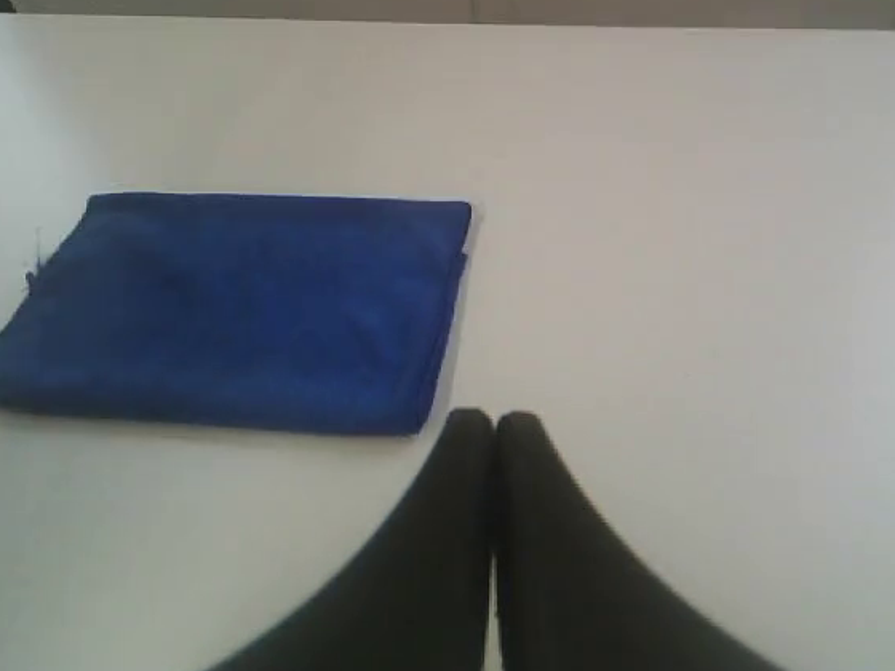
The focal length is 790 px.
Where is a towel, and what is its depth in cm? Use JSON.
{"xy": [237, 310], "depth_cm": 52.3}
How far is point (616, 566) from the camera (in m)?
0.077
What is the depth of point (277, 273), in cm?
54.4
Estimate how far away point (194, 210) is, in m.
0.598
